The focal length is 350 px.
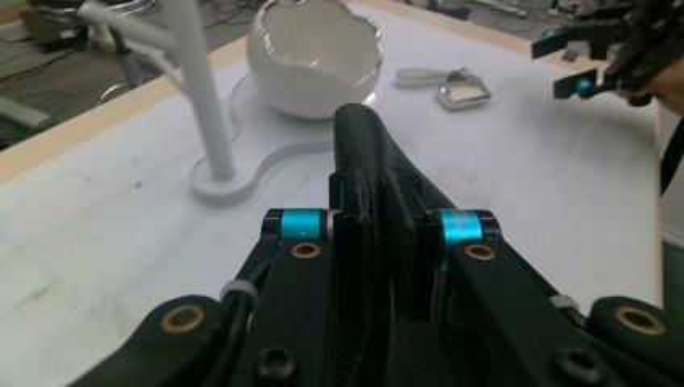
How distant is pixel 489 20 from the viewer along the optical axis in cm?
226.4

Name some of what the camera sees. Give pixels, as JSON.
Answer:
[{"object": "wallet", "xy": [379, 153]}]

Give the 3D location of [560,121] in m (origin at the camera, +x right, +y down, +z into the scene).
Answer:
(0.268, -0.088, 0.427)

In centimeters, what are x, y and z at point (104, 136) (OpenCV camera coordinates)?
(-24.4, -5.9, 35.6)

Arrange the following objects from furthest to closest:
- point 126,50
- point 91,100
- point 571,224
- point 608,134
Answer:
point 91,100 → point 126,50 → point 608,134 → point 571,224

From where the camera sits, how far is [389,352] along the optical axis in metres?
0.094

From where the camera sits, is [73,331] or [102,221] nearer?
[73,331]

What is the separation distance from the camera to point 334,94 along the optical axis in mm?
320

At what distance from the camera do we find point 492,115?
16.79 inches

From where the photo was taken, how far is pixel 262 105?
0.384m

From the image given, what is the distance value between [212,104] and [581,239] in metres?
0.328

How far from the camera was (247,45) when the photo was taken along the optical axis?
327 millimetres

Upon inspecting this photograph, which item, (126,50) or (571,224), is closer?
(571,224)

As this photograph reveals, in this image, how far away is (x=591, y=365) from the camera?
0.150 feet

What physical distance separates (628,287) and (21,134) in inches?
68.18

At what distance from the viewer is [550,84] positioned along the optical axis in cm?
48.7

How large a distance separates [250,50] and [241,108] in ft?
0.249

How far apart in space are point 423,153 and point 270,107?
0.173m
